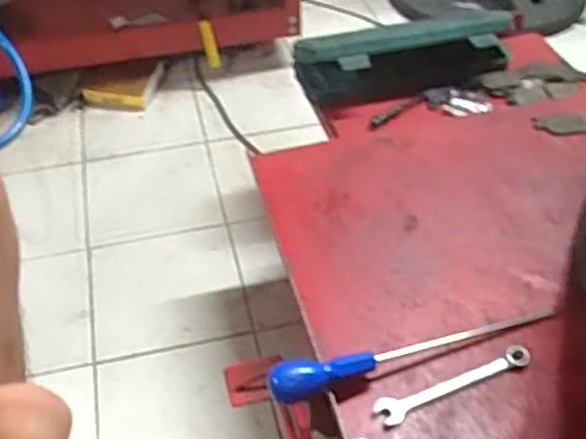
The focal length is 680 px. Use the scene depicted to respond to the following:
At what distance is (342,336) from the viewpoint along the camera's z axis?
0.629m

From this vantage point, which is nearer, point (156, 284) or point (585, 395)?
point (585, 395)

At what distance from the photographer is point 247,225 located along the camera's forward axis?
0.974 meters

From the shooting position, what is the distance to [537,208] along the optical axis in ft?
2.368

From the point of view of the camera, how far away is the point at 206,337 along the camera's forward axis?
84.2 centimetres

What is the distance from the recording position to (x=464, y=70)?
88.0cm

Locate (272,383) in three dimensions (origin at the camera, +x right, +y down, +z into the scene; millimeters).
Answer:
(-17, 137, 563)

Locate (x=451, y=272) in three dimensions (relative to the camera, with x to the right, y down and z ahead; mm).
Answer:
(156, 52, 669)

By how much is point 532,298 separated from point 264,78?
0.719m

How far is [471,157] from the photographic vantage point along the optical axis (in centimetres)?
79.0

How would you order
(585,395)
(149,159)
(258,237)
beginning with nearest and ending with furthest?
(585,395)
(258,237)
(149,159)

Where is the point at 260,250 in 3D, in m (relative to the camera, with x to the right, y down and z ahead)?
(-0.044, 0.043, 0.937)

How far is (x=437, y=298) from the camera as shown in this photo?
64.9 centimetres

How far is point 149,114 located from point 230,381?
2.000ft

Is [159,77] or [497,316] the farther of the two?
[159,77]

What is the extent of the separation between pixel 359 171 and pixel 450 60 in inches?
8.59

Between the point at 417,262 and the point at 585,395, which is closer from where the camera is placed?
the point at 585,395

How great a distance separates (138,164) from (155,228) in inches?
6.01

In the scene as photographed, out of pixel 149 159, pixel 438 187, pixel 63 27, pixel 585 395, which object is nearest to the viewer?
pixel 585 395

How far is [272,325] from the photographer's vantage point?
0.853 m

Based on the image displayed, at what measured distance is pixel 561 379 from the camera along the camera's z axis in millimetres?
578

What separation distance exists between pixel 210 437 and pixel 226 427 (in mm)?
21

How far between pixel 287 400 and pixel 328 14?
37.69 inches
